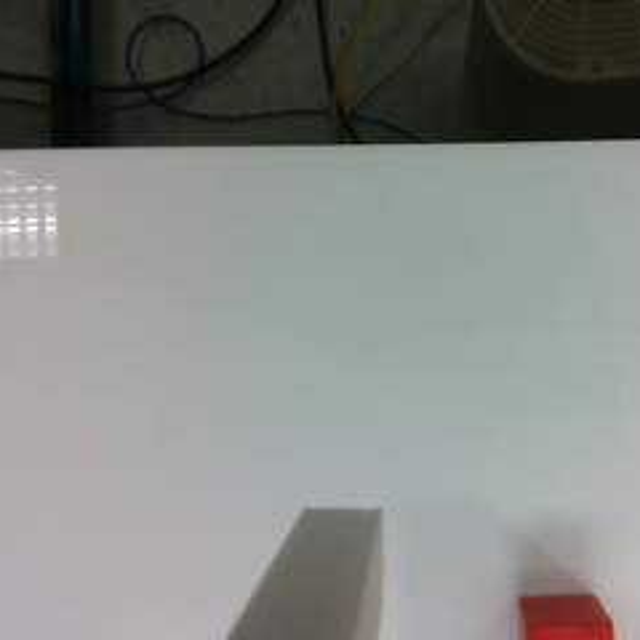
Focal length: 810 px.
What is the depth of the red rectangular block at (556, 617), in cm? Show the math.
Actual span: about 2.9 cm
Endpoints: (521, 617), (609, 617)
Span in the image = 609 - 521 = 88 px
Depth = focal length * actual span / span in the image = 810 * 2.9 / 88 = 26.7 cm
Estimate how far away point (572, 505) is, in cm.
29.3
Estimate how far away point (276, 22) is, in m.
1.22
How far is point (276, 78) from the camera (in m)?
1.22
